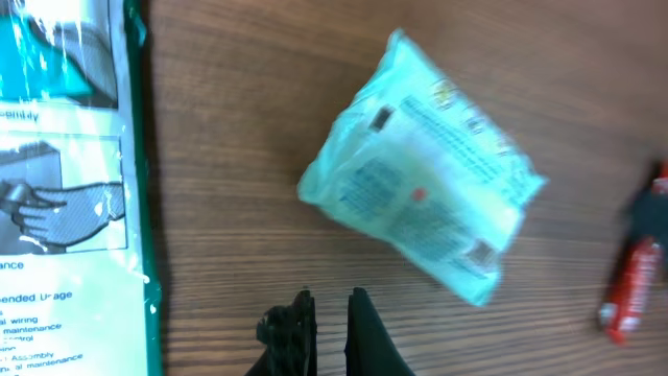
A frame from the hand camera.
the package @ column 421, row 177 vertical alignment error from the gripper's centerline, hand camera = Up by 1.2 cm.
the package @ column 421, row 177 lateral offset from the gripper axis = Right by 3.8 cm.
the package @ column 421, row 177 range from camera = 14.8 cm.
